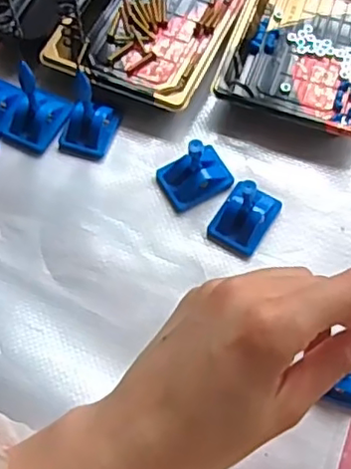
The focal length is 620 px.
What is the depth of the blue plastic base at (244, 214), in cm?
39.9
